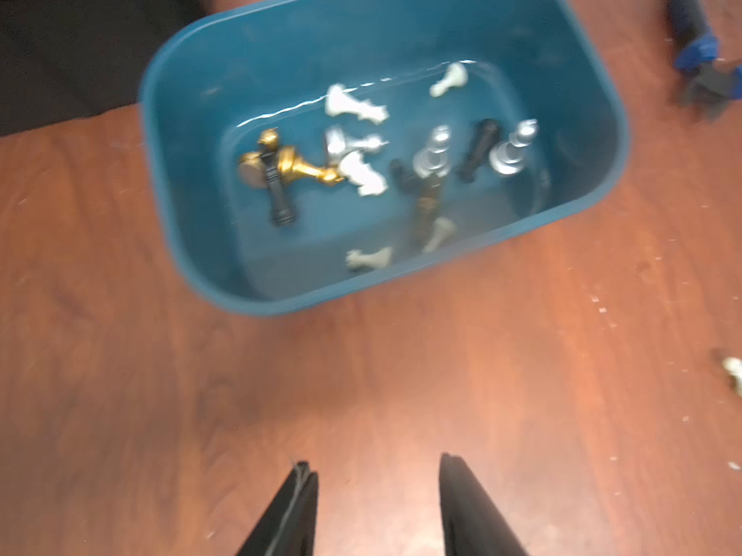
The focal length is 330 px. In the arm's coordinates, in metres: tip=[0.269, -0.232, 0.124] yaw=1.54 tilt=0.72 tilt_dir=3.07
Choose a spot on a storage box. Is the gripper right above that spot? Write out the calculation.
Storage box: pixel (274, 41)
Where the gripper would land: (377, 411)
Offset right in the picture ≈ -0.064 m
Offset up in the picture ≈ 0.208 m
Picture right, in the arm's axes = (cos(yaw), sin(yaw)) = (cos(1.54), sin(1.54)) = (0.031, 1.000)
Picture up, in the arm's axes = (-sin(yaw), cos(yaw)) = (-1.000, 0.031)
Move = offset right · picture right + offset up · picture up = -0.064 · (0.031, 1.000) + 0.208 · (-1.000, 0.031) = (-0.210, -0.058) m
Target = tip + move = (0.269, -0.232) + (-0.210, -0.058) = (0.059, -0.290) m
Length of the move = √((-0.210)² + (-0.058)²) = 0.218 m
Lined up (within 0.02 m)? 0.218 ≥ 0.02, so no
